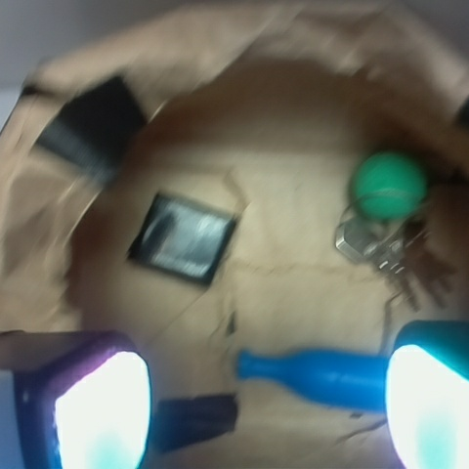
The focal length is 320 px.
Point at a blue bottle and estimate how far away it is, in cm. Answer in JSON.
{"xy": [319, 375], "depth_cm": 17.8}
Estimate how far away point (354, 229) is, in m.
0.207
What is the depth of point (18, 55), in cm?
16.4
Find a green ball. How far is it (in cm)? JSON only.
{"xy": [388, 185], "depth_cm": 17.6}
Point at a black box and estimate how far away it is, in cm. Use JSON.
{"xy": [183, 238], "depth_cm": 17.4}
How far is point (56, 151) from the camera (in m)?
0.093
